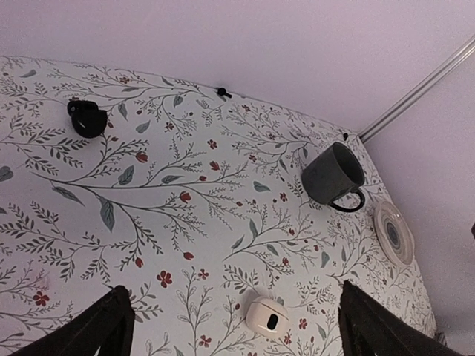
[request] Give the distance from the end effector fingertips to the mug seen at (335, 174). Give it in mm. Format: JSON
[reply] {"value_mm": 346}
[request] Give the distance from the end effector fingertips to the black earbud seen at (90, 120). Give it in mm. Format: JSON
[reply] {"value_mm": 262}
